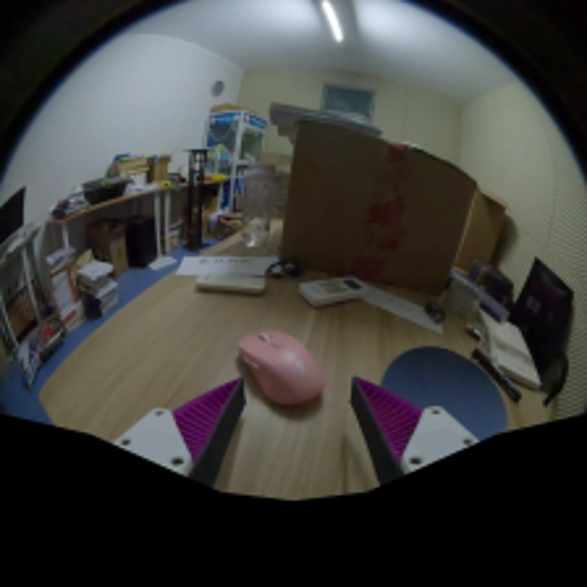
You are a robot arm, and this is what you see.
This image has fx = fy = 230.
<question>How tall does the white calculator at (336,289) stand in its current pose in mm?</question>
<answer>19 mm</answer>
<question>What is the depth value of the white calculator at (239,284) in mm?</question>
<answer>377 mm</answer>
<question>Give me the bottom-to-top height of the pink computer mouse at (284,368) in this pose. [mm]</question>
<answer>36 mm</answer>
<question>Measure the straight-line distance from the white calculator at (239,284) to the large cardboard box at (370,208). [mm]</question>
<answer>289 mm</answer>
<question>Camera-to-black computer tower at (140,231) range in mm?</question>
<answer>1667 mm</answer>
